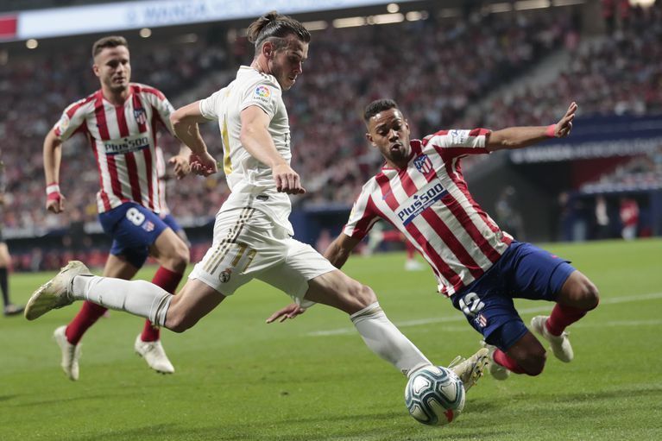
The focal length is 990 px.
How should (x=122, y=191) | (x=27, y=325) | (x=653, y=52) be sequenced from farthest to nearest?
(x=653, y=52) → (x=27, y=325) → (x=122, y=191)

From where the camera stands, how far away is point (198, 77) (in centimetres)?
4662

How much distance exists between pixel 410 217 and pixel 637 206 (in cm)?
2754

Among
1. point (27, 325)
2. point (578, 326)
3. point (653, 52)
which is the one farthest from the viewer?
point (653, 52)

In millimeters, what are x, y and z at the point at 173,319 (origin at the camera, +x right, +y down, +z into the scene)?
(-894, 562, 5625)

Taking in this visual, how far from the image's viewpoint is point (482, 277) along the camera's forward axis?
243 inches

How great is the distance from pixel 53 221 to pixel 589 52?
21.1m

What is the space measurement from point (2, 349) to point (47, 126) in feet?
121

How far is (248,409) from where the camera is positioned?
644 cm

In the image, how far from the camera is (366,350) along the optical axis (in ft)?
30.1

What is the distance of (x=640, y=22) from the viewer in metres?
37.2

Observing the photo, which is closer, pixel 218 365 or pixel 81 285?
pixel 81 285

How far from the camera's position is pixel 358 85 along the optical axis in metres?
41.4

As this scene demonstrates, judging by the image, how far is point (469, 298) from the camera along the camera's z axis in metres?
6.21

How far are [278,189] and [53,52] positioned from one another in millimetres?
48176

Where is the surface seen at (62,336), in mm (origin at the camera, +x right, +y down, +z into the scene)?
(-2219, 956, 8211)

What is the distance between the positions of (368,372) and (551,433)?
293cm

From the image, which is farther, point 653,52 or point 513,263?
point 653,52

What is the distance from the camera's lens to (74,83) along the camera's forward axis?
4747 centimetres

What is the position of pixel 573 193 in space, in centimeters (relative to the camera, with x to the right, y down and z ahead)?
(809, -89, 3312)

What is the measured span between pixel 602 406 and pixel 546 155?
2826 cm

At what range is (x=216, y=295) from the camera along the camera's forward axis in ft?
18.0

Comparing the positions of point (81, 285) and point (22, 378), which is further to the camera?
point (22, 378)
